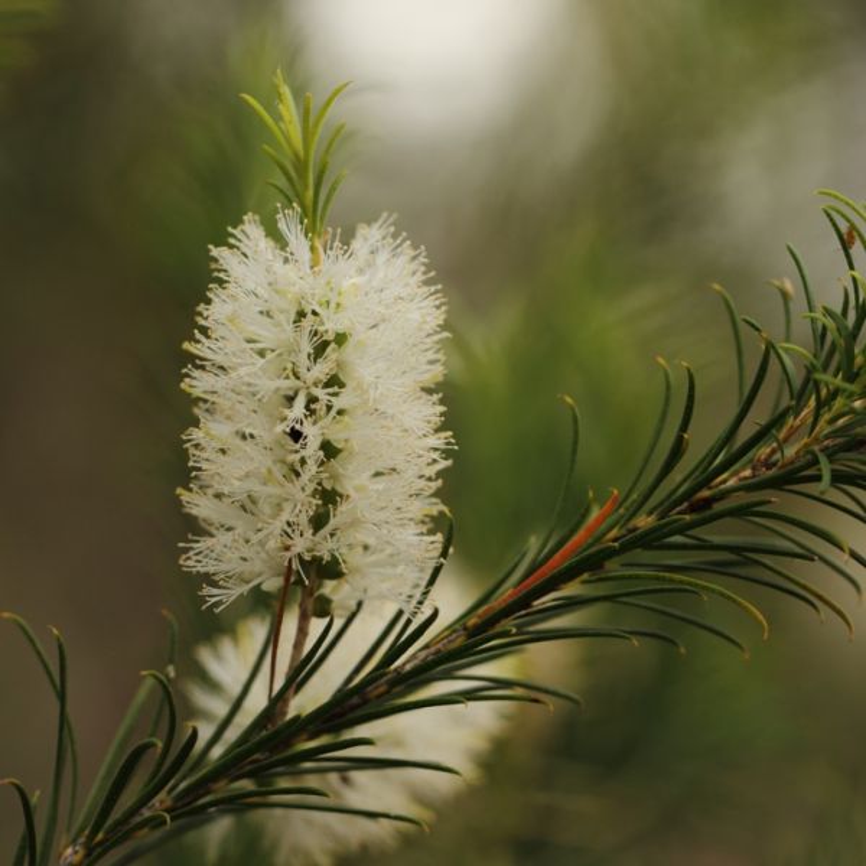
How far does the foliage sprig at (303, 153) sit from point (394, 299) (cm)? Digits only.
2.1
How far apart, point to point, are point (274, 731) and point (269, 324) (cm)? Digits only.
4.2
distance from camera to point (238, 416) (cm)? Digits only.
16.9
